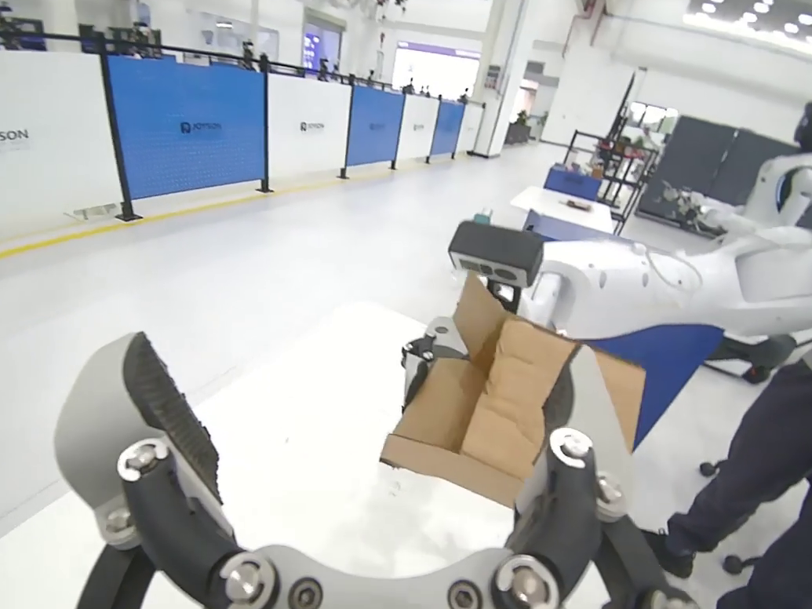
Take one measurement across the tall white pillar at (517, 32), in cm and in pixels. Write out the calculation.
Real size ≈ 70.2 cm
Edges: (487, 25), (534, 36)
Apparent size = √((534 - 487)² + (36 - 25)²) = 48 px
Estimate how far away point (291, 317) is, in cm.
198.8
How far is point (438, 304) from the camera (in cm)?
235.2
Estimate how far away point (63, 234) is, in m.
2.322
